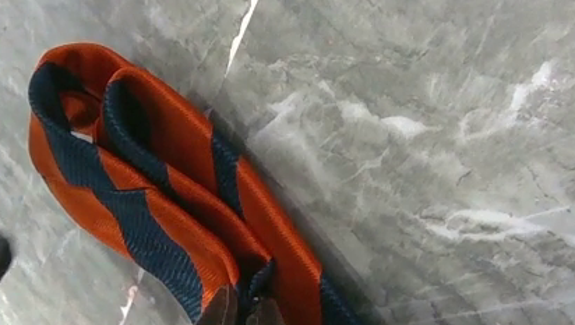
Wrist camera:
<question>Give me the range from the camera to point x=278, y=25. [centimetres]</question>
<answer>12.5 cm or so.</answer>
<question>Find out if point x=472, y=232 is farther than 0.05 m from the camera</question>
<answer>yes</answer>
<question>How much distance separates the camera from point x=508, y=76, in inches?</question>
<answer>The depth is 3.8 in.</answer>
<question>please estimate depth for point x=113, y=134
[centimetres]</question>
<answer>Estimated at 15.2 cm.</answer>
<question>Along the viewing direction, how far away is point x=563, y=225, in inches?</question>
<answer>I'd estimate 3.8 in.</answer>
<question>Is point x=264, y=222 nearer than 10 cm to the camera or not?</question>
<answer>no</answer>
